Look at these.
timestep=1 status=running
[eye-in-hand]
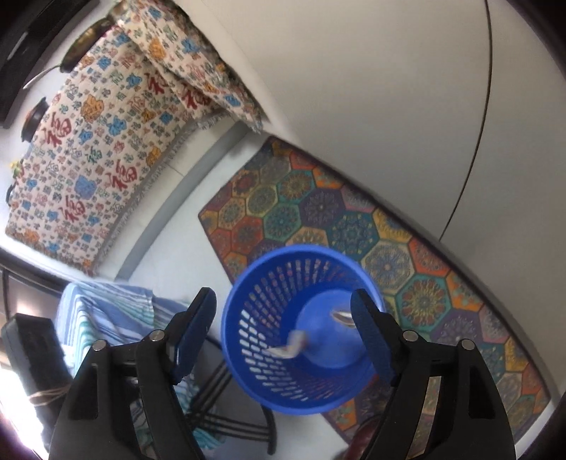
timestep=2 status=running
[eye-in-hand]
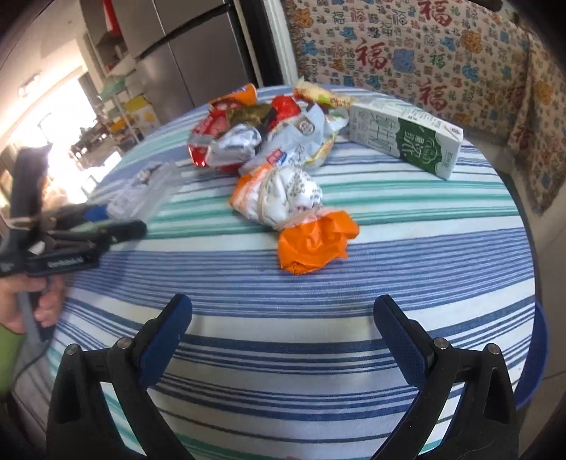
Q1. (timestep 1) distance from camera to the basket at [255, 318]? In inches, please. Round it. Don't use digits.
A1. fifteen inches

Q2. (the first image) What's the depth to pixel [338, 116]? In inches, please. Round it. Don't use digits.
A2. twelve inches

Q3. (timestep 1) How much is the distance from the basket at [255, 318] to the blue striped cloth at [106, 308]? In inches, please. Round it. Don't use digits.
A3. eleven inches

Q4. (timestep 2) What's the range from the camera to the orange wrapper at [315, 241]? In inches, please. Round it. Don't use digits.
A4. five inches

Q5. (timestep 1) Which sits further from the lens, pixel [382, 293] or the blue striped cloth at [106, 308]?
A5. pixel [382, 293]

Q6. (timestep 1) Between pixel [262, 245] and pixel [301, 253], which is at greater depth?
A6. pixel [262, 245]

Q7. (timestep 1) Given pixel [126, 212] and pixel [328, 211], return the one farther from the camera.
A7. pixel [126, 212]

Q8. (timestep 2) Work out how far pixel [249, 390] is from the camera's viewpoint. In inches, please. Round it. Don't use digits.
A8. four inches

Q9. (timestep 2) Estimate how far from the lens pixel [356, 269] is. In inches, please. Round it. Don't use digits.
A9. five inches

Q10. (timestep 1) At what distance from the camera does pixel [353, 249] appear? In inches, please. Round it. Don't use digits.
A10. twenty inches

